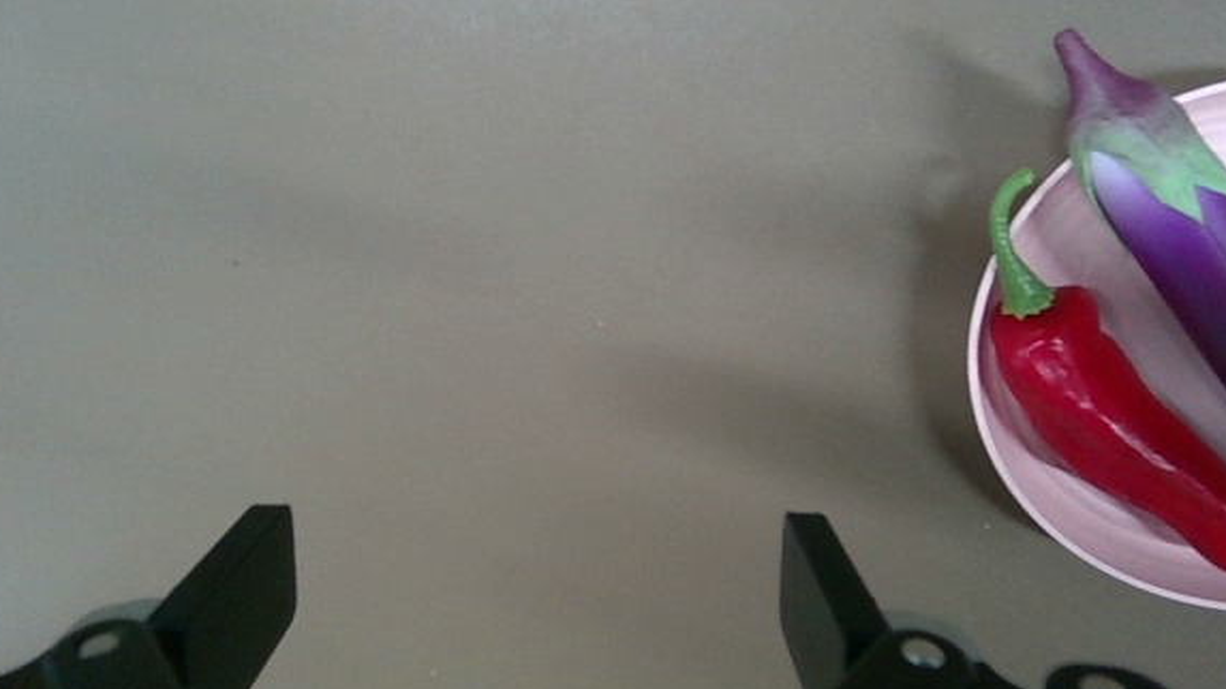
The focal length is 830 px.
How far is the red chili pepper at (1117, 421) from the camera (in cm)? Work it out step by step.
Real size ≈ 15.0 cm
Edges: (993, 244), (1220, 568)
Apparent size = √((1220 - 993)² + (568 - 244)²) = 396 px
Distance from the camera = focal length × real size / apparent size = 830 × 15.0 / 396 = 31.4 cm
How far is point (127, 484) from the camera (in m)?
0.448
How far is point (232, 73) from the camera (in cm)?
38.9
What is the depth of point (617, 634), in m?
0.400
